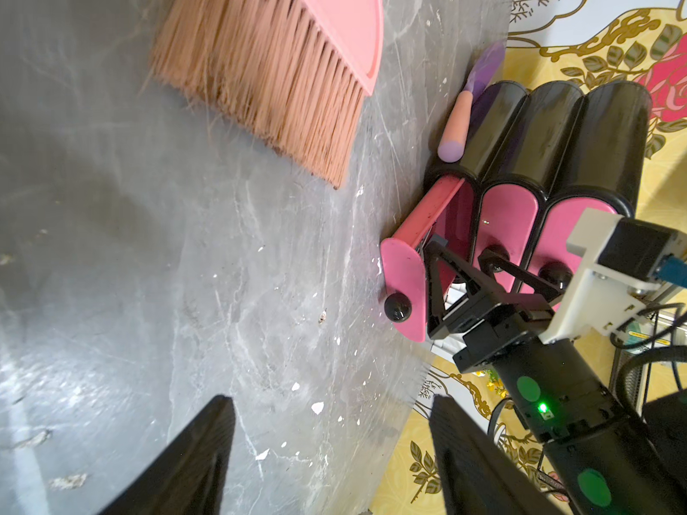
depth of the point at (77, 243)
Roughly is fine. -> 9 centimetres
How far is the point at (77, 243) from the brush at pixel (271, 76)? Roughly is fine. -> 10 centimetres
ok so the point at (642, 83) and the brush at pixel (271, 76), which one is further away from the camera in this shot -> the point at (642, 83)
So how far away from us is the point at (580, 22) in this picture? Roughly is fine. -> 44 centimetres
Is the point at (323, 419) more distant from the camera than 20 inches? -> no
